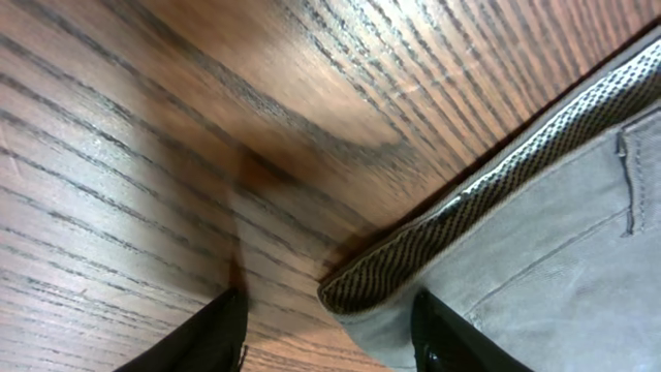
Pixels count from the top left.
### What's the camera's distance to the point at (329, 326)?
Estimated at 112 millimetres.

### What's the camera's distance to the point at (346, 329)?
Estimated at 102 millimetres.

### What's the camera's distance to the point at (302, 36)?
Estimated at 63 millimetres.

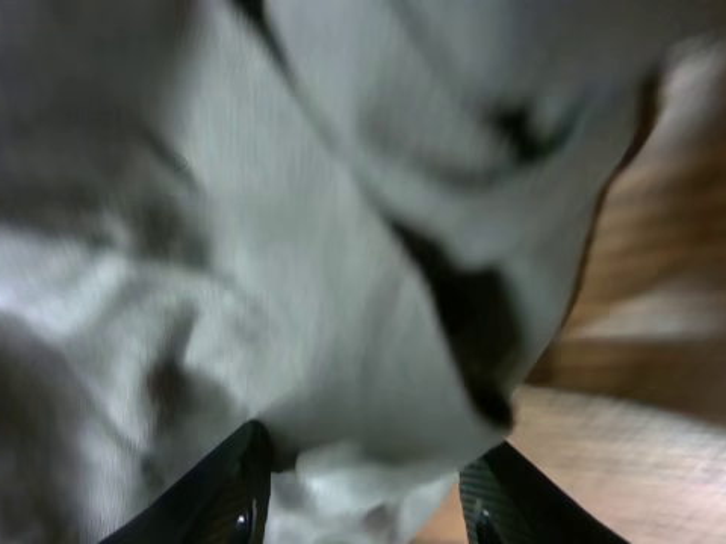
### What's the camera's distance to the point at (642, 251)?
Estimated at 79 millimetres.

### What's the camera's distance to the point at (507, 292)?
Estimated at 93 millimetres.

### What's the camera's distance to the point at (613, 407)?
Estimated at 93 millimetres.

